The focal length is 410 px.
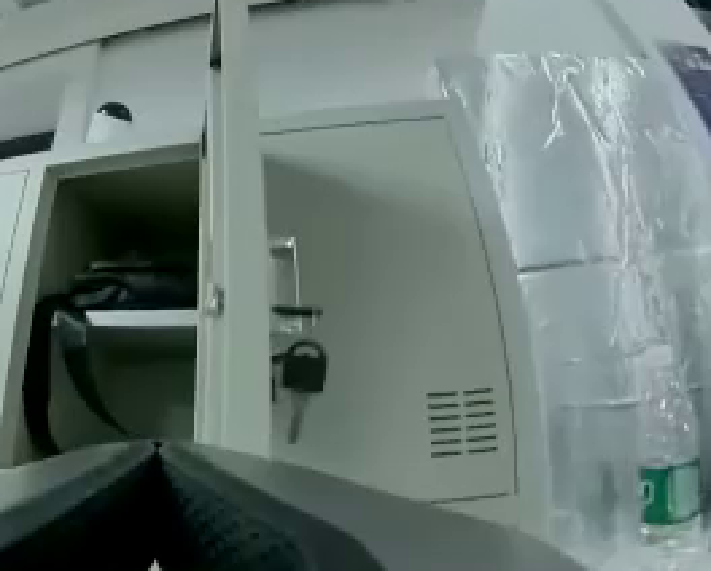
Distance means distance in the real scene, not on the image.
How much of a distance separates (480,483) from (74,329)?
476 mm

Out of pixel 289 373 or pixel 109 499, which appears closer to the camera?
pixel 109 499

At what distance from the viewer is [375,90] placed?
44.19 inches

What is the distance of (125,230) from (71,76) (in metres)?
0.890

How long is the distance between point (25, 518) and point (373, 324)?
1.254 feet

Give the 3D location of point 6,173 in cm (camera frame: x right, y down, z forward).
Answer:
(-49.7, -16.7, 42.9)

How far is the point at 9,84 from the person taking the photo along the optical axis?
1.008 meters

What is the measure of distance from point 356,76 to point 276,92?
238 millimetres

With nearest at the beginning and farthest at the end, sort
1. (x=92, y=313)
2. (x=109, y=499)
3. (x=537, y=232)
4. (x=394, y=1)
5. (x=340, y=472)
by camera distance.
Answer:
(x=109, y=499) < (x=340, y=472) < (x=92, y=313) < (x=537, y=232) < (x=394, y=1)

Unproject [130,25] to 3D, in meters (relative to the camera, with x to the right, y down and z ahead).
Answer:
(-0.685, -0.903, 1.069)

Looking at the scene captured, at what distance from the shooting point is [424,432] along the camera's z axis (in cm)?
40.2

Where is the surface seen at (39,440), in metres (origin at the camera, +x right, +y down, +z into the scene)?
(-0.381, 0.217, 0.396)

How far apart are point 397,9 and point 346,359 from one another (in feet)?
4.144

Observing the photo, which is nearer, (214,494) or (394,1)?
(214,494)

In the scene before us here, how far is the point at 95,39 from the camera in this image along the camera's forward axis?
41.81 inches

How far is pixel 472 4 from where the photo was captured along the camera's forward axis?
1252 millimetres

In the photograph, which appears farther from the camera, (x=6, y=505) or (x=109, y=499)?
(x=109, y=499)

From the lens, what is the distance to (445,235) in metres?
0.467

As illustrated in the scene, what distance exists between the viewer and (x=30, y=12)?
976 mm

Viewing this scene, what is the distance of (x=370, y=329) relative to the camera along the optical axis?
0.425m

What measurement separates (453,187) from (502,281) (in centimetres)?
11.7

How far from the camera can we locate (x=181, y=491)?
9.2 cm

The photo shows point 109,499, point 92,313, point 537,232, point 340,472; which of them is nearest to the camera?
point 109,499
